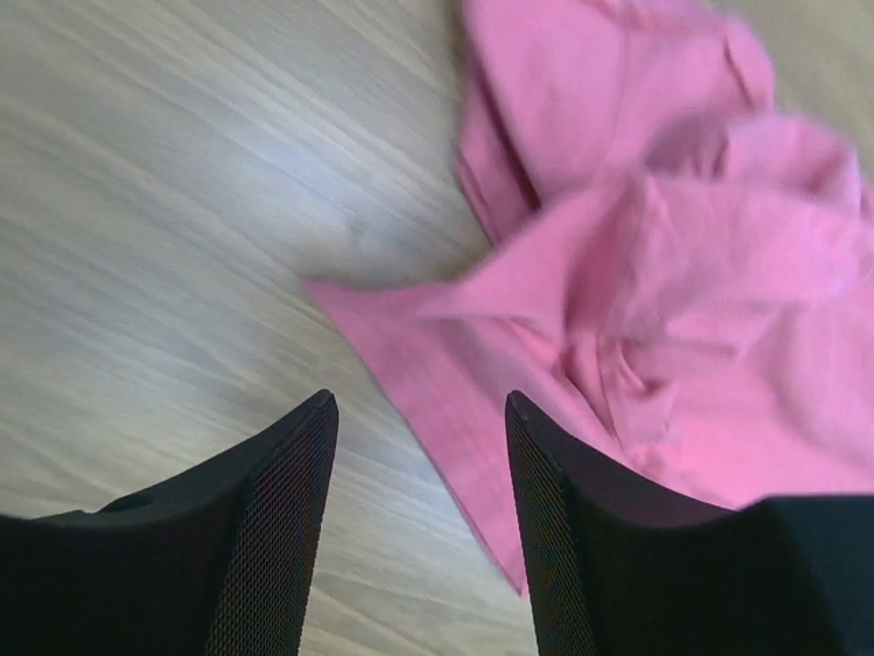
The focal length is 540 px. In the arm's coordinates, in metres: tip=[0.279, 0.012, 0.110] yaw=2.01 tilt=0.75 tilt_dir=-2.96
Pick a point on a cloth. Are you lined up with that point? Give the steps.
Cloth: at (672, 293)
Going straight down, the gripper lands at: (377, 344)
Offset right in the picture: about 0.102 m
Offset up in the picture: about 0.026 m
Picture right, in the arm's axes = (cos(yaw), sin(yaw)) = (cos(2.01), sin(2.01)) = (-0.425, 0.905)
Picture up, in the arm's axes = (-sin(yaw), cos(yaw)) = (-0.905, -0.425)
Move = offset right * picture right + offset up * picture up = 0.102 * (-0.425, 0.905) + 0.026 * (-0.905, -0.425) = (-0.067, 0.081) m
New position = tip + move = (0.279, 0.012) + (-0.067, 0.081) = (0.212, 0.093) m
Length of the move = sqrt((-0.067)^2 + 0.081^2) = 0.105 m
Lined up (within 0.02 m)? 0.105 >= 0.02, so no
